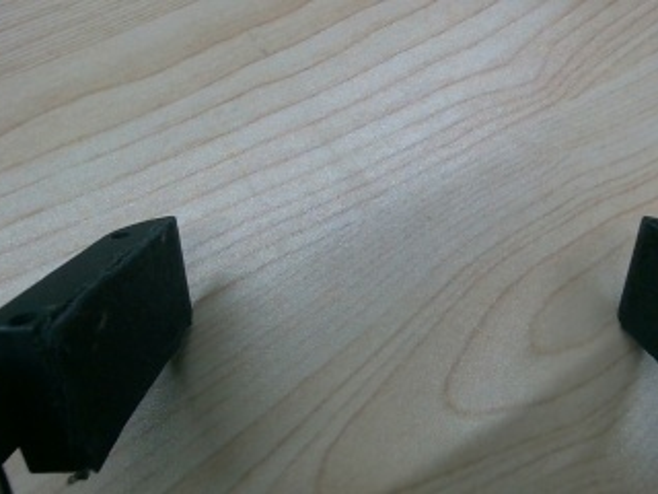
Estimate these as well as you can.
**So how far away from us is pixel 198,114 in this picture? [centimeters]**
12.3

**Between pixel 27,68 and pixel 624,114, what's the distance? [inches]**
6.5

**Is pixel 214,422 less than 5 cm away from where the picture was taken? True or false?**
False.

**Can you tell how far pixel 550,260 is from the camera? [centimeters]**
9.9

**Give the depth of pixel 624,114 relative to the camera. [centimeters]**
11.0

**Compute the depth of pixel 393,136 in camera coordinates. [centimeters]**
11.5

